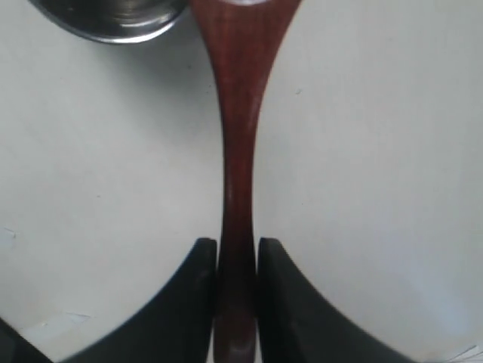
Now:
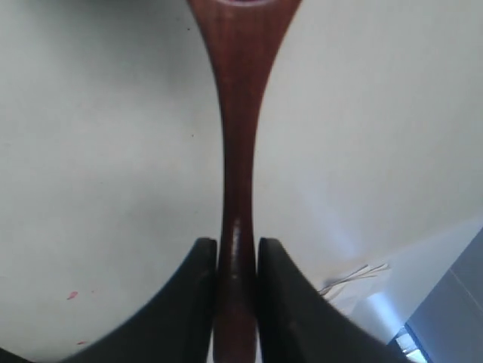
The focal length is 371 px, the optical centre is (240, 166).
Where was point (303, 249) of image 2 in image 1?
[384, 318]
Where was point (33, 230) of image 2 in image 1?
[121, 275]
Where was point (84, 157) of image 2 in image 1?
[161, 209]
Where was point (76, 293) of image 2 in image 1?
hidden
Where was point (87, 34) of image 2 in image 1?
[162, 110]
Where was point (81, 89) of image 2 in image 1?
[158, 152]
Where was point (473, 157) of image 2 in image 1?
out of view
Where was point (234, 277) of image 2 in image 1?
moved
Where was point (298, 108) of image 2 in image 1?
[348, 162]
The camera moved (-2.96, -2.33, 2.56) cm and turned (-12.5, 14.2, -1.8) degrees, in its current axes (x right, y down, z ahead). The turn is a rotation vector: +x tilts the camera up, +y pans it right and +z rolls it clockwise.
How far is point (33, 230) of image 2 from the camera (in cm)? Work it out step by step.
Same point in image 1: (121, 275)
Lens distortion: small
Without the rotation = (121, 275) rotated by (12.5, -14.2, 1.8) degrees = (13, 193)
Shift in y = 193 - 230 = -37 px
Pixels from centre = 193 - 166 = 27 px
Depth = (focal length * move down - pixels from centre * move ahead) / shift = (371 * (-2.33) - 27 * 2.56) / (-37) = (-864.43 - 69.12) / (-37) = -933.55 / (-37) = 25.2 cm
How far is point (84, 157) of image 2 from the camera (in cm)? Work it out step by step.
Same point in image 1: (161, 209)
Lens distortion: small
Without the rotation = (161, 209) rotated by (12.5, -14.2, 1.8) degrees = (57, 123)
Shift in y = 123 - 157 = -34 px
Pixels from centre = 123 - 166 = -43 px
Depth = (focal length * move down - pixels from centre * move ahead) / shift = (371 * (-2.33) - (-43) * 2.56) / (-34) = (-864.43 - (-110.08)) / (-34) = -754.35 / (-34) = 22.2 cm
